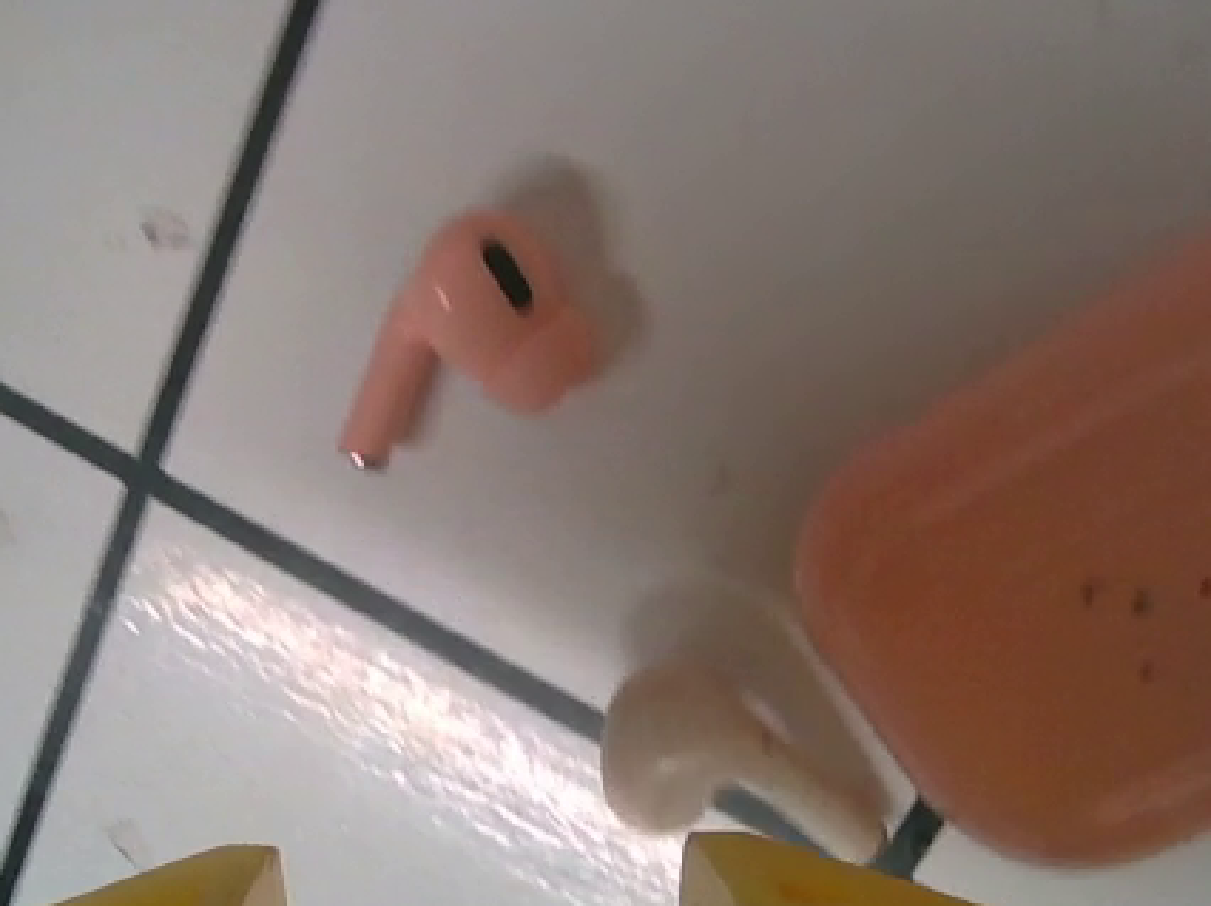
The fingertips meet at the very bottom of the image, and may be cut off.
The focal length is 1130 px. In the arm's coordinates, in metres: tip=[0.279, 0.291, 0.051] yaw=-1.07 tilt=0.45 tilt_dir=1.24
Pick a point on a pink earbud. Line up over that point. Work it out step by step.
Pink earbud: at (498, 316)
Going straight down, the gripper lands at: (583, 734)
Gap right in the image ≈ -0.005 m
Gap up in the image ≈ 0.047 m
Image right, in the arm's axes = (cos(yaw), sin(yaw)) = (cos(-1.07), sin(-1.07)) = (0.480, -0.877)
Image up, in the arm's axes = (-sin(yaw), cos(yaw)) = (0.877, 0.480)
Move = gap right × image right + gap up × image up = -0.005 × (0.480, -0.877) + 0.047 × (0.877, 0.480) = (0.039, 0.027) m
Goal = tip + move = (0.279, 0.291) + (0.039, 0.027) = (0.318, 0.318) m
Distance to move = √(0.039² + 0.027²) = 0.047 m
Lined up before the move (within 0.02 m)? 0.047 ≥ 0.02, so no
